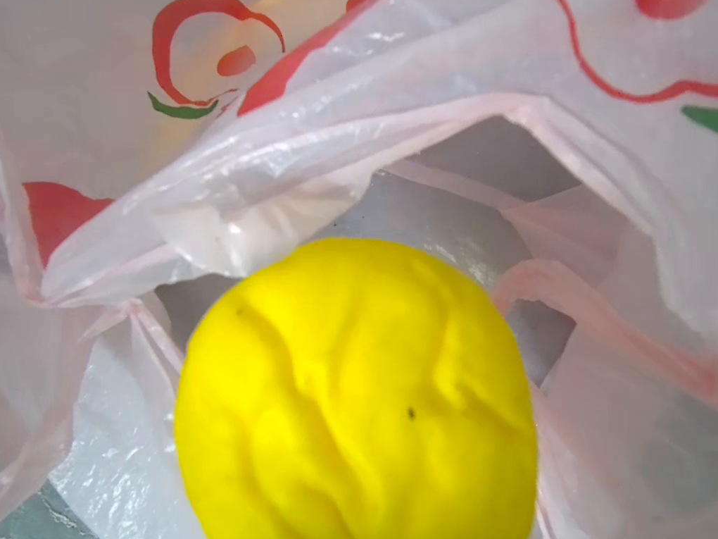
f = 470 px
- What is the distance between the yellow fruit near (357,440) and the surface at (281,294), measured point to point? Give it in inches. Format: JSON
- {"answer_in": 0.9}
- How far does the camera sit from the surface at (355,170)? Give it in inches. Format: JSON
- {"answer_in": 3.6}
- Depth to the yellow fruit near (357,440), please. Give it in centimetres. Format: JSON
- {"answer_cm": 6.5}
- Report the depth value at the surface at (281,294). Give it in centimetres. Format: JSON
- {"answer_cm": 7.5}
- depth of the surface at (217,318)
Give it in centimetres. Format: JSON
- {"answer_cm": 7.5}
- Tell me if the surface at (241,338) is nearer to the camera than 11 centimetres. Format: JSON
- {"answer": true}
